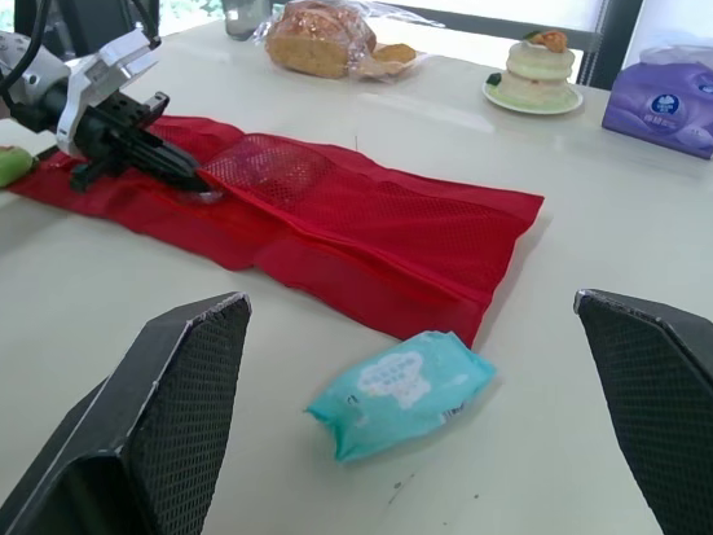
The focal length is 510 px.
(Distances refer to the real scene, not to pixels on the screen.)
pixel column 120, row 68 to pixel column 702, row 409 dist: 0.42 metres
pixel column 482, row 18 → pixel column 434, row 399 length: 0.75 metres
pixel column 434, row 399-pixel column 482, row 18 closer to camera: pixel column 434, row 399
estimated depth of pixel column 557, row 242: 0.40 metres
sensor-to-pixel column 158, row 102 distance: 0.44 metres
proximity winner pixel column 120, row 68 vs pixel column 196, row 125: pixel column 120, row 68
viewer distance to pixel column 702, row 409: 0.06 metres
